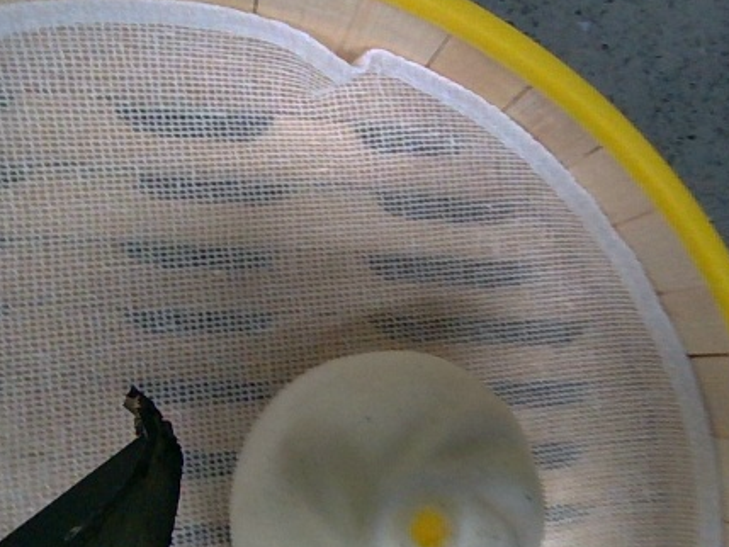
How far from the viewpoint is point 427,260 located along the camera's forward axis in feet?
0.477

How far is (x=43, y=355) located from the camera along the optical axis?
0.124 metres

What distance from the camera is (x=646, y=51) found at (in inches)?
7.87

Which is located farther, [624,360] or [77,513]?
[624,360]

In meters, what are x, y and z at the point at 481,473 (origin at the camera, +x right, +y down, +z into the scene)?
(0.018, 0.031, 0.104)

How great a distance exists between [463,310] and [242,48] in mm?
69

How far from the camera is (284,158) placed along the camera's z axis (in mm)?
140

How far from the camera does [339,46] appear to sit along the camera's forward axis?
129 millimetres

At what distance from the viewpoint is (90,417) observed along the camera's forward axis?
125 mm

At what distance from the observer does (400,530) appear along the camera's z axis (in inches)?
3.78

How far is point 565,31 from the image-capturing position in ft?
0.630

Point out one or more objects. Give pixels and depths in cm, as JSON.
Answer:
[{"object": "basket wall", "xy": [532, 60], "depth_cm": 12.2}, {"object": "cream-white bun", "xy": [383, 517], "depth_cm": 9.7}]

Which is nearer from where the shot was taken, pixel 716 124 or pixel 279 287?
pixel 279 287

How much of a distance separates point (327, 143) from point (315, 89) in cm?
1.1

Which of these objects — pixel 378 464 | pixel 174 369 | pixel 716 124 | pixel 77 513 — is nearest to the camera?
pixel 77 513

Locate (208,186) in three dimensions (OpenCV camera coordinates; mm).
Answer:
(-31, -17, 136)

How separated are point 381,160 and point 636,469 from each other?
0.088 meters

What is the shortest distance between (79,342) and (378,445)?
0.061m
